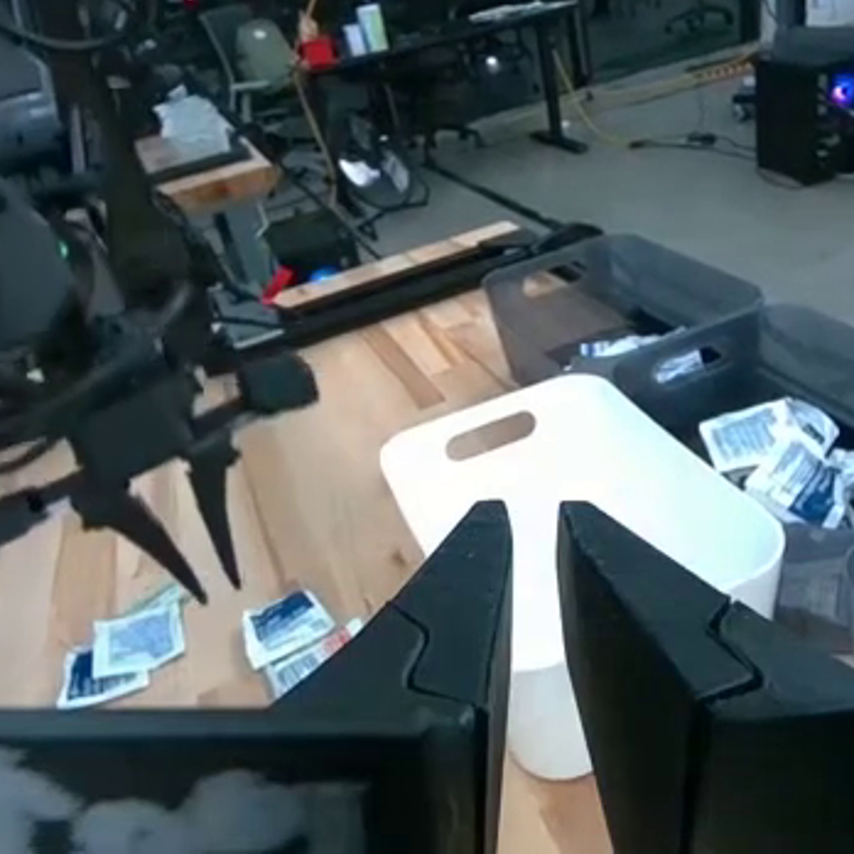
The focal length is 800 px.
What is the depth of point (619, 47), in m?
4.518
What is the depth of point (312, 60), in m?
3.751
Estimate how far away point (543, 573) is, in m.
0.438
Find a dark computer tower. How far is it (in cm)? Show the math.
Pixel: (808, 89)
Edges: (808, 60), (808, 185)
Span in the image = 185 - 60 = 125 px
Physical span ≈ 46.4 cm
Depth = focal length × physical span / span in the image = 800 × 46.4 / 125 = 297.0 cm
